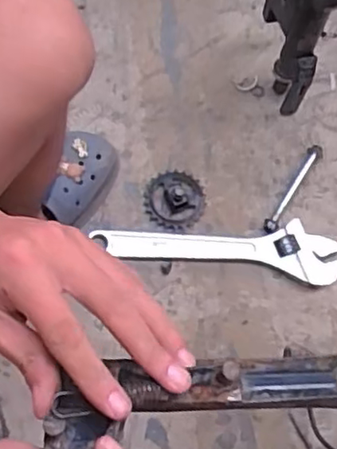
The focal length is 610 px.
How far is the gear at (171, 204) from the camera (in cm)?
86.0
